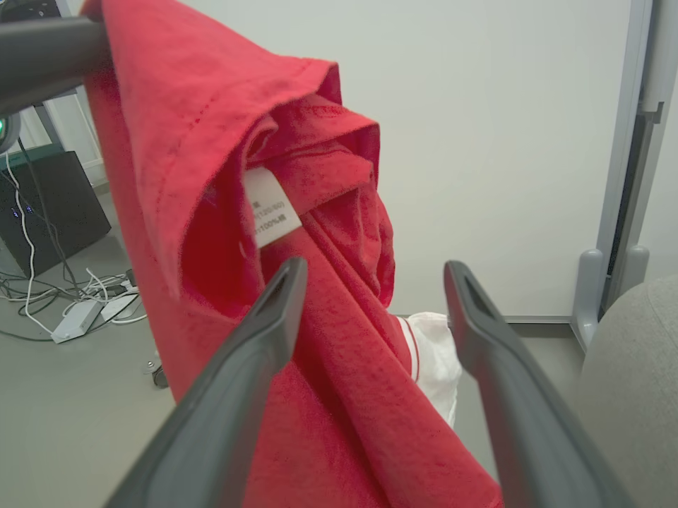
Relative to the camera, the surface at (51, 347) sits at a depth of 111 cm.
In camera coordinates, the surface at (557, 295) has a depth of 67 cm.
The camera is separated from the surface at (580, 75) by 48 cm.
The camera is separated from the surface at (548, 70) by 49 cm.
The front-to-back separation from the surface at (470, 19) back to the surface at (407, 238) is 21 cm.
